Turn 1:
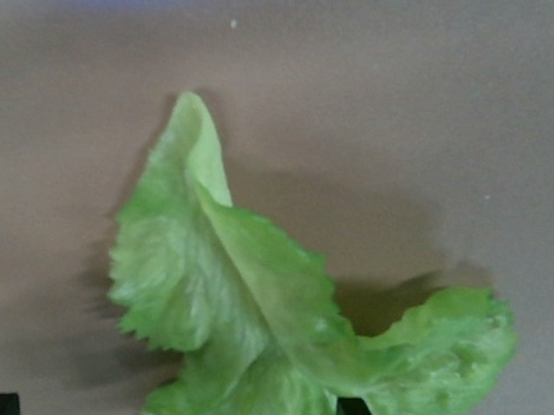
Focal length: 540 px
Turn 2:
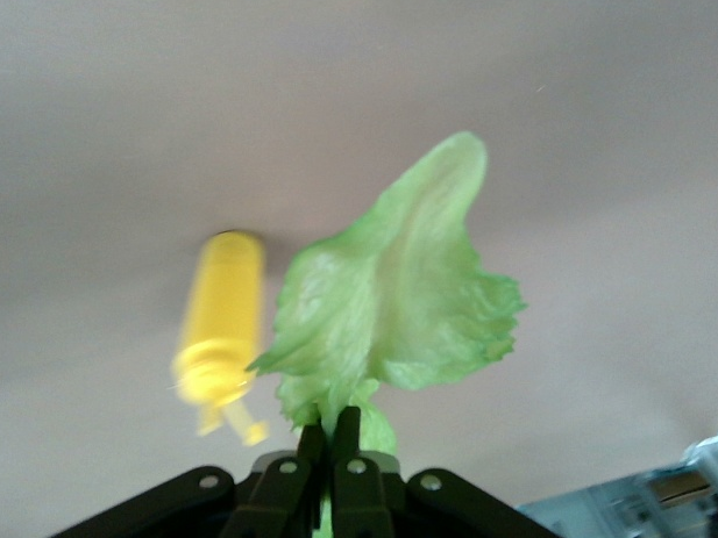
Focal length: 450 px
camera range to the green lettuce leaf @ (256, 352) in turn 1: 15.9 cm
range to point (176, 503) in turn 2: 10.2 cm
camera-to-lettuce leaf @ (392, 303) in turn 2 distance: 14.2 cm
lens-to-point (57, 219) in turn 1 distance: 13.6 cm
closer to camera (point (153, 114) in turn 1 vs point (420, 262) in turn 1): point (153, 114) in turn 1
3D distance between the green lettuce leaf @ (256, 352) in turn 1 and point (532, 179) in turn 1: 9.6 cm
